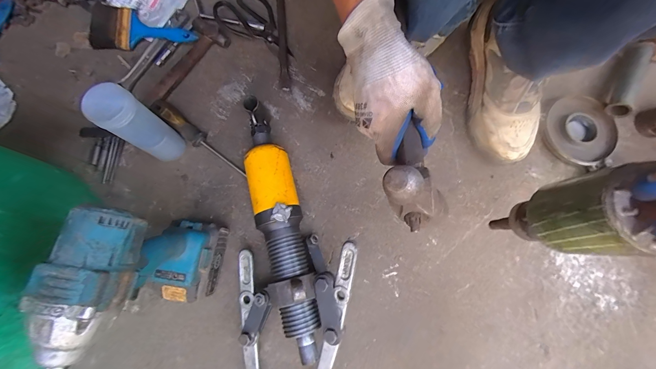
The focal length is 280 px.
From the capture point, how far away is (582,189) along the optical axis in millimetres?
255

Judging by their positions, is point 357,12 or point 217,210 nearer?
point 357,12

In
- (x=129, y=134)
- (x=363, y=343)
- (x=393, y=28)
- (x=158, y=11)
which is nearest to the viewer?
(x=393, y=28)

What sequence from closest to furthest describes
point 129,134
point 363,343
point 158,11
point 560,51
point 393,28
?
point 393,28 → point 560,51 → point 129,134 → point 363,343 → point 158,11

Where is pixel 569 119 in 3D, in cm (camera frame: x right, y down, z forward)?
(43.8, -11.7, 50.4)

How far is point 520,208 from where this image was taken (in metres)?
0.36

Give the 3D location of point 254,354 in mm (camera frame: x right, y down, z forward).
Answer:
(-107, 246, 403)

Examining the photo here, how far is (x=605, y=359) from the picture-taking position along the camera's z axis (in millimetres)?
435

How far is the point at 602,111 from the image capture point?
0.50 metres

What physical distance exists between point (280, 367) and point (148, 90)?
1.734ft

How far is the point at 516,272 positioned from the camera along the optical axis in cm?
46.1

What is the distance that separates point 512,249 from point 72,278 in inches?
22.39

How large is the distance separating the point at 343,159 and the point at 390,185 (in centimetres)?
27.4

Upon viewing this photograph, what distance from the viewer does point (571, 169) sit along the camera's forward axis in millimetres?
497

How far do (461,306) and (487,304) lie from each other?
42 mm

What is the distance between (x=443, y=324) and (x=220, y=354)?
35.1 cm

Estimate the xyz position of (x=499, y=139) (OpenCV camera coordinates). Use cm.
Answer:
(28.7, -7.5, 46.7)

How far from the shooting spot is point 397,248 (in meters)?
0.47

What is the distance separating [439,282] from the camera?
0.46 metres

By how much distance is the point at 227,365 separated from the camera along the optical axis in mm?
427

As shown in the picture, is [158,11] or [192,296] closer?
[192,296]

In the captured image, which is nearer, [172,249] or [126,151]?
[172,249]

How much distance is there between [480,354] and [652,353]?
273 mm
